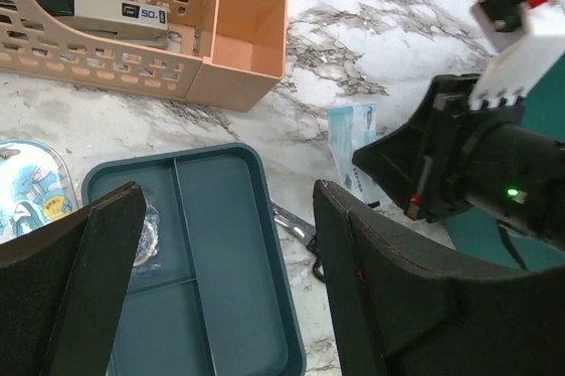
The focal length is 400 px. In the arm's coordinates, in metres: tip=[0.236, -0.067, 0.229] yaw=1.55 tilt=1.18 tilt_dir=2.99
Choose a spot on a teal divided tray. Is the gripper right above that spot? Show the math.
Teal divided tray: at (213, 313)
Going straight down, the gripper lands at: (163, 228)
Gap right in the image: about 0.046 m
Gap up in the image: about -0.071 m
Image right, in the arm's axes = (cos(yaw), sin(yaw)) = (cos(1.55), sin(1.55)) = (0.021, 1.000)
Image up, in the arm's axes = (-sin(yaw), cos(yaw)) = (-1.000, 0.021)
Move = gap right * image right + gap up * image up = 0.046 * (0.021, 1.000) + (-0.071) * (-1.000, 0.021) = (0.072, 0.045) m
Target = tip + move = (0.236, -0.067) + (0.072, 0.045) = (0.308, -0.022) m
Distance to move = sqrt(0.072^2 + 0.045^2) = 0.085 m
Lined up (within 0.02 m)? 0.085 >= 0.02, so no
